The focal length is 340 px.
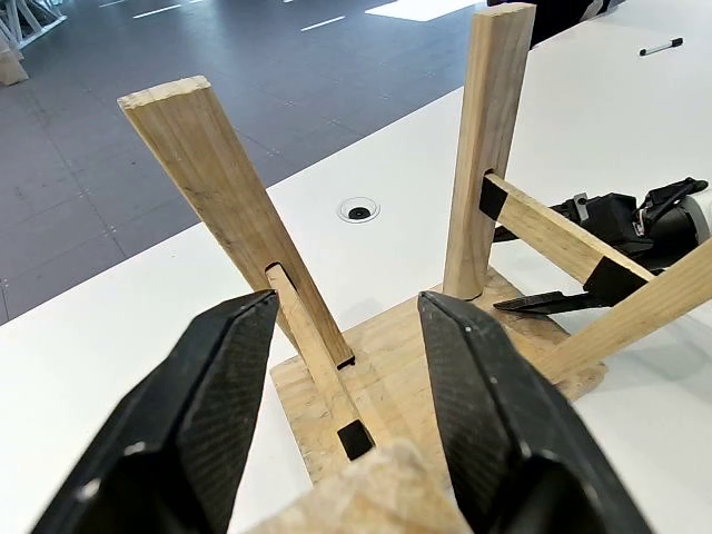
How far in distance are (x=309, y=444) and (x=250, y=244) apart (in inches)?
6.28

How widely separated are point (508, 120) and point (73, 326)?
46.2cm

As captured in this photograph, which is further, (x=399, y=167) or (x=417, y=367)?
(x=399, y=167)

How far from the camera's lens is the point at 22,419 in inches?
12.06

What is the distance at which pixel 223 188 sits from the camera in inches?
6.28

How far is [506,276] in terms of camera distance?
1.200ft

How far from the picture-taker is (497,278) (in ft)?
1.091

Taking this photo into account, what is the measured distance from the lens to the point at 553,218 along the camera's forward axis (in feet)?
0.684

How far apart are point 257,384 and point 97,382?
33.8cm

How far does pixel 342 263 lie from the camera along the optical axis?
402 millimetres

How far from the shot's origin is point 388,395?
0.271 m

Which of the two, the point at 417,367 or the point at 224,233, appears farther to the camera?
the point at 417,367

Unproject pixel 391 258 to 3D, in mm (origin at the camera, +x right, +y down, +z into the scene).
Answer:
(42, -31, 400)

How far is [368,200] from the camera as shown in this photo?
474 mm

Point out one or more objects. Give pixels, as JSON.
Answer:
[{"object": "crossbar", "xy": [305, 345]}, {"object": "pen", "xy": [665, 46]}]

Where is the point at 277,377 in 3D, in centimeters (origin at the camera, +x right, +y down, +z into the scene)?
(-6.7, 8.0, 29.0)

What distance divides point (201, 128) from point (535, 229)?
0.657 feet

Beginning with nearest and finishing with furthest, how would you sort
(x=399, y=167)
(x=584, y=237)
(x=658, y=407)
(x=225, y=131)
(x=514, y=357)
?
(x=514, y=357)
(x=225, y=131)
(x=584, y=237)
(x=658, y=407)
(x=399, y=167)
